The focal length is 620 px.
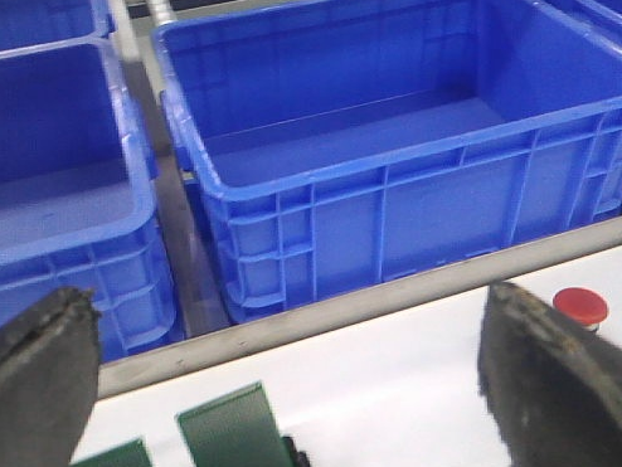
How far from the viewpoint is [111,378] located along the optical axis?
0.534m

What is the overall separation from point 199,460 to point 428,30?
1.929ft

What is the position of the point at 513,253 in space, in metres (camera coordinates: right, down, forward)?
(0.195, 0.019, 0.615)

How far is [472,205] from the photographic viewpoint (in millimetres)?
566

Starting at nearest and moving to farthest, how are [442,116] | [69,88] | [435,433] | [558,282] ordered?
[435,433] < [558,282] < [69,88] < [442,116]

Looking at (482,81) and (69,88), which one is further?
(482,81)

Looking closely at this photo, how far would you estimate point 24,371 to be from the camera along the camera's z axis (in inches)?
3.30

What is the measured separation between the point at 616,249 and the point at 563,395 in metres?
0.631

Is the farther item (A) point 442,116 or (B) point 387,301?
(A) point 442,116

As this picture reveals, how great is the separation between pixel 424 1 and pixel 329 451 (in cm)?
53.4

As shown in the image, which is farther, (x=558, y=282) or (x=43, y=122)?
(x=43, y=122)

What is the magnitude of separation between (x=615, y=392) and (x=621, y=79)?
1.972ft

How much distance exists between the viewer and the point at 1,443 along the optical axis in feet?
0.260

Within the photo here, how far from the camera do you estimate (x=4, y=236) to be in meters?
0.656

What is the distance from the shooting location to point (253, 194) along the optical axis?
459mm

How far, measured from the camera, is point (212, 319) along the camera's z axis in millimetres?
556

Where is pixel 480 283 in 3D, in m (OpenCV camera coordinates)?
(0.166, 0.049, 0.624)

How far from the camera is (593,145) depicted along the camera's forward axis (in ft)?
1.831

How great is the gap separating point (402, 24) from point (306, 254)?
37.7cm

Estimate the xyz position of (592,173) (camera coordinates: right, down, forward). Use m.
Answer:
(0.260, -0.057, 0.588)

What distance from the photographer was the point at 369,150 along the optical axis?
74.9 cm

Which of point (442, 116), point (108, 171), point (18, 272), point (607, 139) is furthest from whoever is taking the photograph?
point (442, 116)

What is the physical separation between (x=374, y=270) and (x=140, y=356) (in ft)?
0.724
